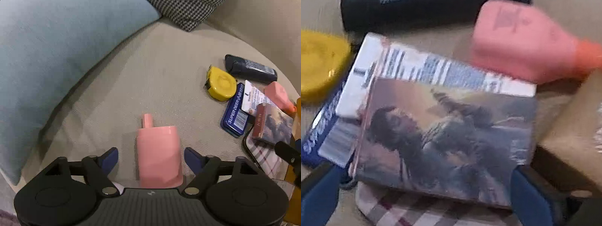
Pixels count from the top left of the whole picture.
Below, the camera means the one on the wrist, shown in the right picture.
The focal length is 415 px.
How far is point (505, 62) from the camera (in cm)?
23.7
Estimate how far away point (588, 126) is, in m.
0.19
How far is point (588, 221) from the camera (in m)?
0.08
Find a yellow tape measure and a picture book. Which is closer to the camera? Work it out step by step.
Yellow tape measure: pixel (309, 64), depth ~ 26.9 cm
Picture book: pixel (442, 144), depth ~ 19.9 cm
Depths: 19.9 < 26.9
Closer to the camera: picture book
